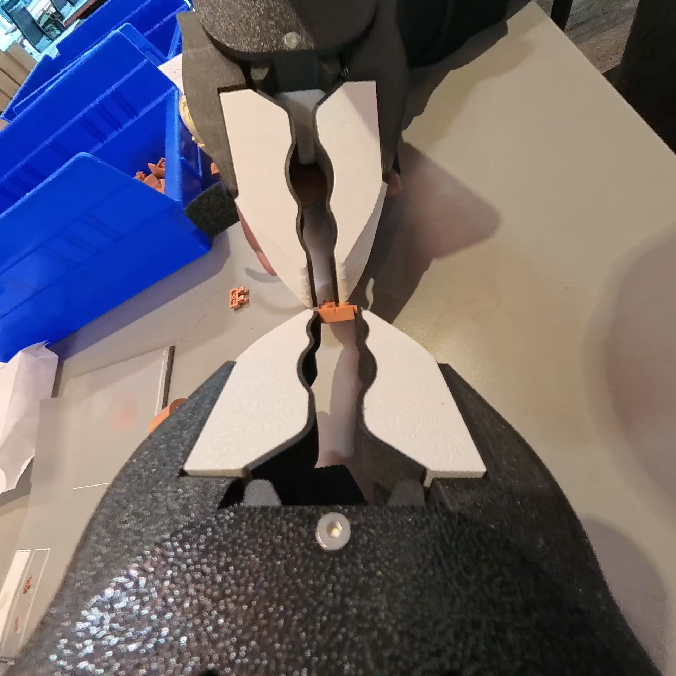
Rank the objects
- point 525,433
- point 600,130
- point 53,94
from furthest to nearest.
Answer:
point 53,94 → point 600,130 → point 525,433

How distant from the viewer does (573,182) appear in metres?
0.153

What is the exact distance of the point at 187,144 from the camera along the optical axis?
266 millimetres

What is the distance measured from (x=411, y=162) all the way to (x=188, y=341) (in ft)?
0.699

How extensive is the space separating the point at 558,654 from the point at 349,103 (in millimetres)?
163

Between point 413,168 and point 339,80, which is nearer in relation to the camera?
point 339,80

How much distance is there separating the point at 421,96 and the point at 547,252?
171 millimetres

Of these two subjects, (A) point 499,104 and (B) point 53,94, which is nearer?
(A) point 499,104

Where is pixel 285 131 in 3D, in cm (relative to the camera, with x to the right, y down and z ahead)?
(-2.2, -8.6, 11.8)

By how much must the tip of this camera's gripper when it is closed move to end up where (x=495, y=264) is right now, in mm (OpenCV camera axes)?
(86, -29, 10)

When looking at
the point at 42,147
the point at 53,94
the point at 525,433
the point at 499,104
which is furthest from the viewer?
the point at 42,147

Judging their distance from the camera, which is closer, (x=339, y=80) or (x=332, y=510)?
(x=332, y=510)

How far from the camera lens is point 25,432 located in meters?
0.232

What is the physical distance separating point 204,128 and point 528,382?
17.6cm

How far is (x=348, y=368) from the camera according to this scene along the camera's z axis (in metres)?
0.163

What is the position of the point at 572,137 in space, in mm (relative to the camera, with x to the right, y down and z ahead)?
(134, -115, 162)

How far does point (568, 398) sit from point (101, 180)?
27.9 centimetres

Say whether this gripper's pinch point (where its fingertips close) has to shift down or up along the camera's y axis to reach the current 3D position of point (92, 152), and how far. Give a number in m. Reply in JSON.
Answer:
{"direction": "up", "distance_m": 0.198}

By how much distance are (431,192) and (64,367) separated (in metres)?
0.360

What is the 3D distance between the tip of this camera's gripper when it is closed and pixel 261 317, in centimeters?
8.1

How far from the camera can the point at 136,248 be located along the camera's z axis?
0.746 ft

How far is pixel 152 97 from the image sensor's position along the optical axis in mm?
298

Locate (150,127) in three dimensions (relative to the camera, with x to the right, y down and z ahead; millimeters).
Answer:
(-208, -234, 315)

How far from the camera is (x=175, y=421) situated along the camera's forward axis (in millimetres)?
73

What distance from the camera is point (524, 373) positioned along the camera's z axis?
129 mm

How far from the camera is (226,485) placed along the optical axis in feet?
0.196

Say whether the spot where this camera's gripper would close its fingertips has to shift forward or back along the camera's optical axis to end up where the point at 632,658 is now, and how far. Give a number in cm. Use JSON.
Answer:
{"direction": "back", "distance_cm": 10.3}
